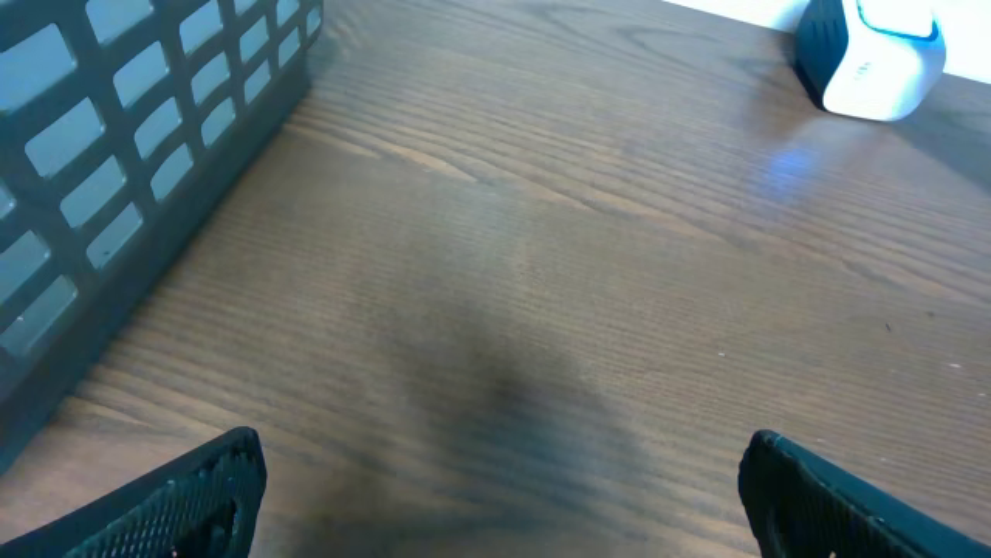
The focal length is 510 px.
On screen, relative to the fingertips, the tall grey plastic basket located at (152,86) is higher.
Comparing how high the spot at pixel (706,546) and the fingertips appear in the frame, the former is lower.
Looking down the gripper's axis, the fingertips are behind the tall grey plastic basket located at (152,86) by 4 inches.
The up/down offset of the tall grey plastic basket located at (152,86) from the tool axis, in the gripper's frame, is 2 inches up.
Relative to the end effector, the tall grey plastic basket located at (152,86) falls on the left.
